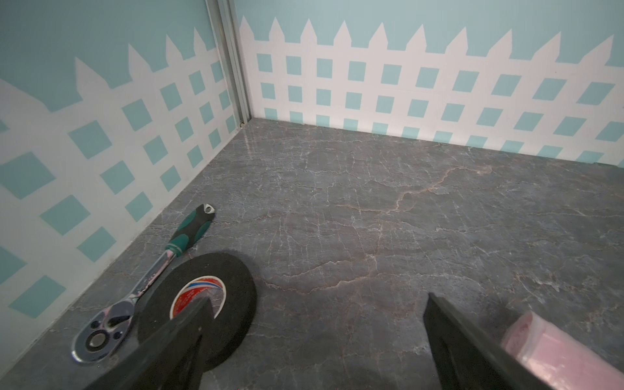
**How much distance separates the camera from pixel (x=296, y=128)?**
43.0cm.

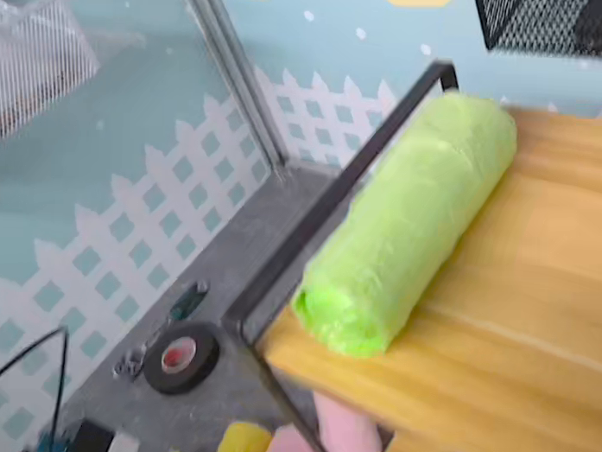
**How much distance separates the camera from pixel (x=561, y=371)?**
21.8cm.

